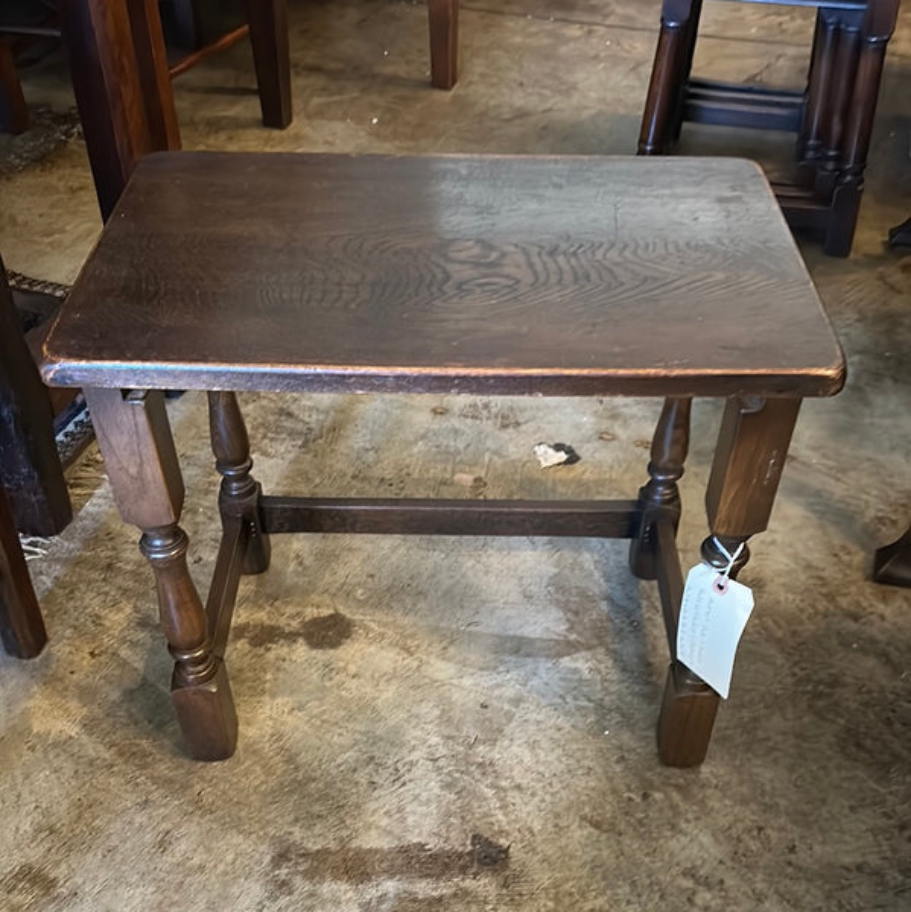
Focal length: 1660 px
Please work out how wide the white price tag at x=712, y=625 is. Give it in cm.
5.3cm
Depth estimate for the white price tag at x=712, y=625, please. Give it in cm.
130.8cm
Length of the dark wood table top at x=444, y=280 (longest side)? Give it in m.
0.549m
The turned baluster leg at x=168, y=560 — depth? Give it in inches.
51.4in
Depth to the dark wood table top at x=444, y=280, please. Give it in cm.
125.0cm
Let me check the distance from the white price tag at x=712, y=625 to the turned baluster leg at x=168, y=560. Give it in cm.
43.1cm
